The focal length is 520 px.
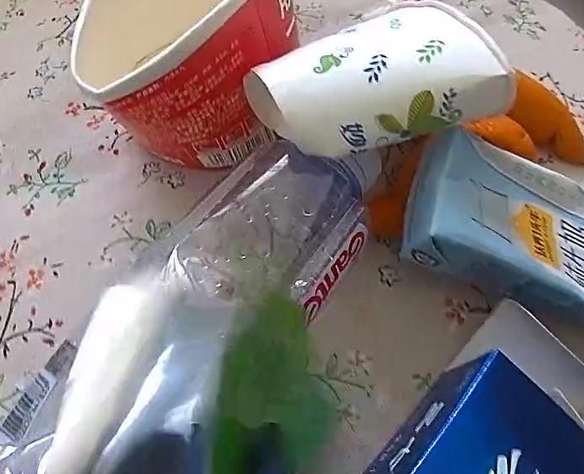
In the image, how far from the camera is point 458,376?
171 millimetres

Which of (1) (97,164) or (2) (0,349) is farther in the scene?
(1) (97,164)

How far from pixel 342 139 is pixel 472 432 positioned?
0.101 m

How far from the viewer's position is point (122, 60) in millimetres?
169

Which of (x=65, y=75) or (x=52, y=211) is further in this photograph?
(x=65, y=75)

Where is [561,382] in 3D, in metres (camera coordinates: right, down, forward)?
(0.119, 0.058, 0.196)

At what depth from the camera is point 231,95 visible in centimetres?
19.5

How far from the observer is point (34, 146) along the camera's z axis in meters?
0.250

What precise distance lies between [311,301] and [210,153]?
85mm

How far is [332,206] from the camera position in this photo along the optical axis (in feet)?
0.588

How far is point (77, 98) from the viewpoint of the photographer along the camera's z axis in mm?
266

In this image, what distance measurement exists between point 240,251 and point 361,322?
0.068 m

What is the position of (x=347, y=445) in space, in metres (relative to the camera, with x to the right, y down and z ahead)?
(0.022, 0.077, 0.183)

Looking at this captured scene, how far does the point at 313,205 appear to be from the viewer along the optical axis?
0.581 feet

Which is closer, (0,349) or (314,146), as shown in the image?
(314,146)

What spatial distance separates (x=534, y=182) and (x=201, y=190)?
0.146 meters

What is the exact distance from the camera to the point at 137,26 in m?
0.179
